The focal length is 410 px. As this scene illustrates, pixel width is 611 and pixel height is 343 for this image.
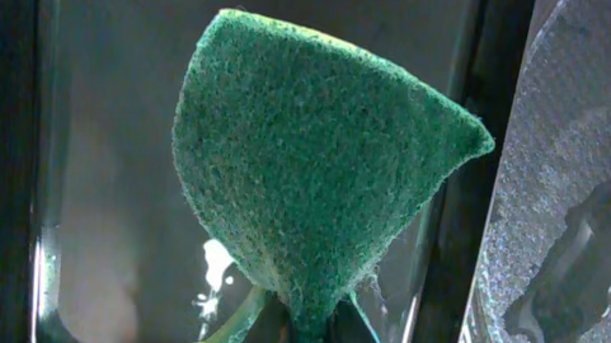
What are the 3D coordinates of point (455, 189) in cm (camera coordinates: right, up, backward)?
(6.1, -0.7, -16.8)

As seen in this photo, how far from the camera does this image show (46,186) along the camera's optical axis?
0.180 metres

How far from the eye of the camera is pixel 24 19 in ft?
0.523

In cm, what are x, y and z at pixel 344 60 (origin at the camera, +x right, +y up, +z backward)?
(0.8, 2.2, -8.2)

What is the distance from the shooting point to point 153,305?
7.56 inches

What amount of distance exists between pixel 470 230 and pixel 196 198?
4.26 inches

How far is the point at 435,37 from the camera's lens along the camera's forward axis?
171 millimetres

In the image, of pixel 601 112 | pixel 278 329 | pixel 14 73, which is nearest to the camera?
pixel 278 329

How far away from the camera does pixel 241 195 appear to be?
0.086 m

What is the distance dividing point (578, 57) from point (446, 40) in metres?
0.060

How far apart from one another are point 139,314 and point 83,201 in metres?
0.058

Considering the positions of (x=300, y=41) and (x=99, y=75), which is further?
(x=99, y=75)

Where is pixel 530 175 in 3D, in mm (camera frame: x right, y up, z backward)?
(102, -2, -185)

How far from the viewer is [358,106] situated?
0.082 m

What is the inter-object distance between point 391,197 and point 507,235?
133 mm

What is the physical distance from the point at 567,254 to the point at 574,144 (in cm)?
5.3

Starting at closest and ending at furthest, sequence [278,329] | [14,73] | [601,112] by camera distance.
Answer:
1. [278,329]
2. [14,73]
3. [601,112]

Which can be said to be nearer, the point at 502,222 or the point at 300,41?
the point at 300,41

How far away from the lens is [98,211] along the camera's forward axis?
0.183 m

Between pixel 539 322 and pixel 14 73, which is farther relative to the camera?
pixel 539 322

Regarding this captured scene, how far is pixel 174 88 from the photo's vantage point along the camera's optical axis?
175mm

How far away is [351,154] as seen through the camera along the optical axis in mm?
82

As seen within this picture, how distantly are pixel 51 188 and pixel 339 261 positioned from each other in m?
0.154
